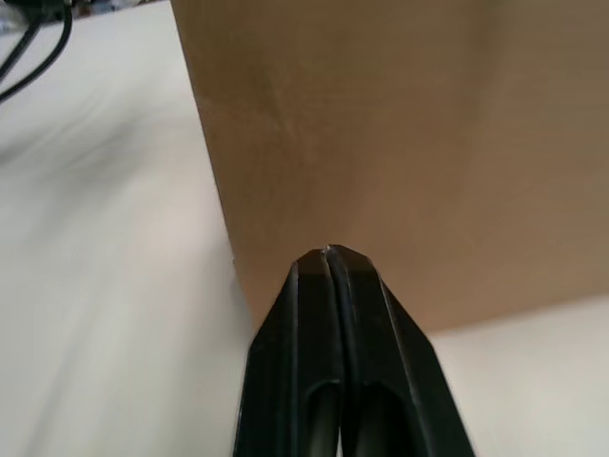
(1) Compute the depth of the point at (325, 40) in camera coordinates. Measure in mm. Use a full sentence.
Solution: Measured from the camera, the point at (325, 40) is 79 millimeters away.
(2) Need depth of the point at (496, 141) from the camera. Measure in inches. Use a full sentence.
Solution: Looking through the camera, the point at (496, 141) is about 3.6 inches away.
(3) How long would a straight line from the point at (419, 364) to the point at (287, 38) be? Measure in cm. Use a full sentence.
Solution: The vector from the point at (419, 364) to the point at (287, 38) has a length of 6.8 centimeters.
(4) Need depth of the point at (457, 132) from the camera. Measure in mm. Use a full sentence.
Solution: The point at (457, 132) appears at a camera distance of 91 millimeters.
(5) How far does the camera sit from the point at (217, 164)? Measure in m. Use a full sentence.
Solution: The camera is separated from the point at (217, 164) by 0.095 meters.
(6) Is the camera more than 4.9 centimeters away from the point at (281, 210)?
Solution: Yes
